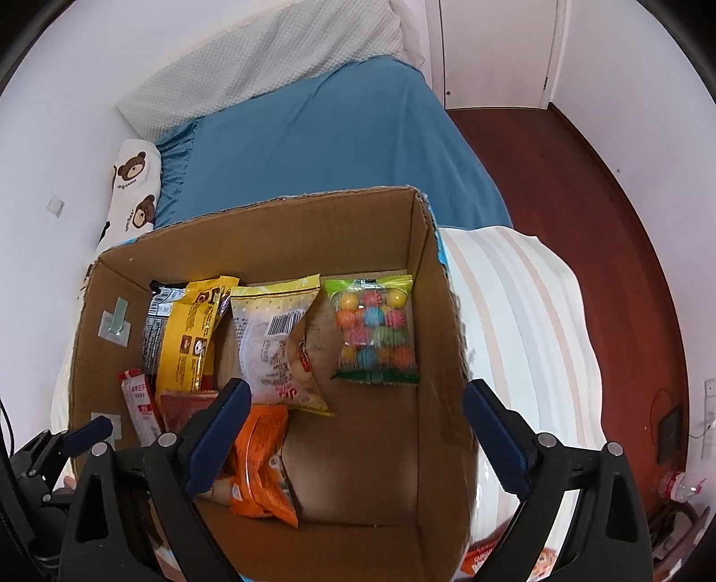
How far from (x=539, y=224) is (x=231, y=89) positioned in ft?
5.382

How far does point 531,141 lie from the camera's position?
1.189 metres

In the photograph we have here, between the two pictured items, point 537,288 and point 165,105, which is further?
point 165,105

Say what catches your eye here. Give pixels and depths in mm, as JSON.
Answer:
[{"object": "cardboard box", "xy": [250, 233], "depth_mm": 190}]

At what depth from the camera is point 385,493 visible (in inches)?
7.85

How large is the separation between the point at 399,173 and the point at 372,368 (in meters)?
0.615

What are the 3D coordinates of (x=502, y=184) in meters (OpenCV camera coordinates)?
(0.735, -0.581, 1.133)

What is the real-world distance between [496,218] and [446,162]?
0.695ft

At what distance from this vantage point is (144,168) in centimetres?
88.7

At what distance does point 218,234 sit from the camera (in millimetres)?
189

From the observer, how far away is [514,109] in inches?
50.79

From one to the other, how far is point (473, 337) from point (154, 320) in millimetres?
322

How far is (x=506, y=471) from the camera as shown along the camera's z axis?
0.065 meters

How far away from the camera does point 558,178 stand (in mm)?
1088

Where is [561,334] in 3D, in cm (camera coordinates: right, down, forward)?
(21.1, 3.3, 22.1)

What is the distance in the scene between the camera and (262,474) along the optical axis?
0.610 ft

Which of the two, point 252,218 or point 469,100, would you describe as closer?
point 252,218

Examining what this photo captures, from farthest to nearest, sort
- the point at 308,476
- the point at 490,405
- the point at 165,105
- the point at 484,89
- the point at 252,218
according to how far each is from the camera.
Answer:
the point at 484,89, the point at 165,105, the point at 308,476, the point at 252,218, the point at 490,405
